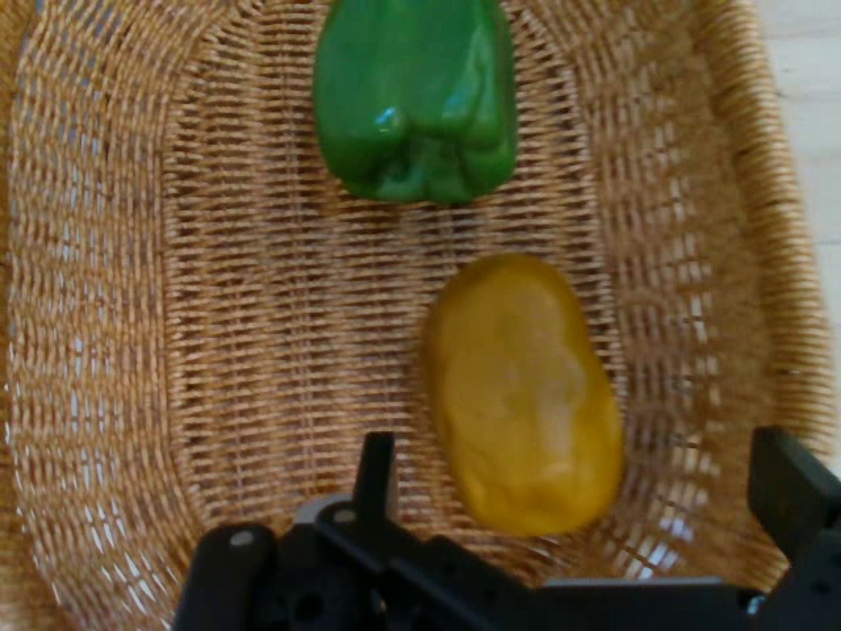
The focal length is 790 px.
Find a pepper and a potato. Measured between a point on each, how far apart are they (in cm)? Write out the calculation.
Pepper: at (414, 99), depth ≈ 25.6 cm
Potato: at (526, 395), depth ≈ 24.2 cm
Offset in the image plane ≈ 10.0 cm
Depth offset = 25.6 − 24.2 = 1.4 cm
Total distance = √(offset in the image plane² + depth offset²) = √(10.0² + 1.4²) = 10.1 cm
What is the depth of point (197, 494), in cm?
29.7
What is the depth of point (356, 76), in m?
0.26
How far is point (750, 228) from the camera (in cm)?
25.2
